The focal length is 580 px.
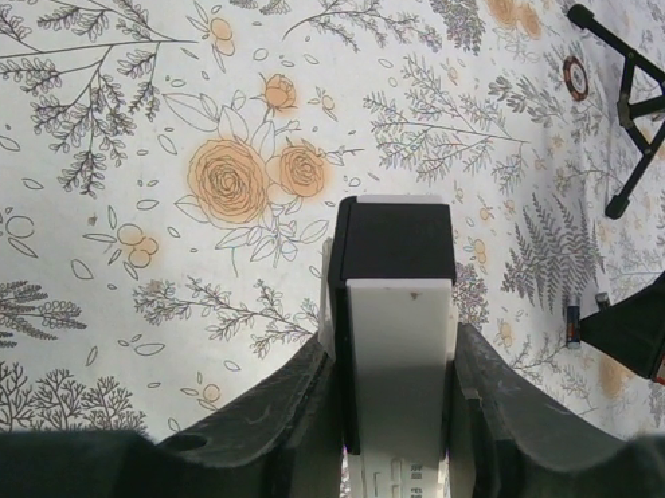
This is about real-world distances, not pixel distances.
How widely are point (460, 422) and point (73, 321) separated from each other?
0.166 metres

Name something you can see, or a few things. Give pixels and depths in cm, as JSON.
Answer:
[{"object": "remote control", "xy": [401, 336], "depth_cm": 10.5}]

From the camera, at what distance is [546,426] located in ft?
0.253

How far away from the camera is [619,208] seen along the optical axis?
48.3 centimetres

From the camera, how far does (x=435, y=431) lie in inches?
4.74

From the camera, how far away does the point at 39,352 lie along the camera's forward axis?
213 mm

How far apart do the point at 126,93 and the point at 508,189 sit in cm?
26.3

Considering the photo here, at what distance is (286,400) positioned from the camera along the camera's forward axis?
3.62 inches

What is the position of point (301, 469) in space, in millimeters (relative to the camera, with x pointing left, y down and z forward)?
(4, 27, 71)

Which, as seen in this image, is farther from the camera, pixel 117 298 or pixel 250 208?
pixel 250 208

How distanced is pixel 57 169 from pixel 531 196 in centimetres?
31.8

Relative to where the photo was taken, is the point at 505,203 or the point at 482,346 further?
the point at 505,203

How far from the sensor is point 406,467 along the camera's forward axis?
0.129m

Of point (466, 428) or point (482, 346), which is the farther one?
point (482, 346)

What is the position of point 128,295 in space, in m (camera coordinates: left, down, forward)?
(0.077, 0.018, 0.234)

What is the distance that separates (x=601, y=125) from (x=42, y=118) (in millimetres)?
464

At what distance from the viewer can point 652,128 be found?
21.00 inches

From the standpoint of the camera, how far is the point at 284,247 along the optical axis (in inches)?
11.04
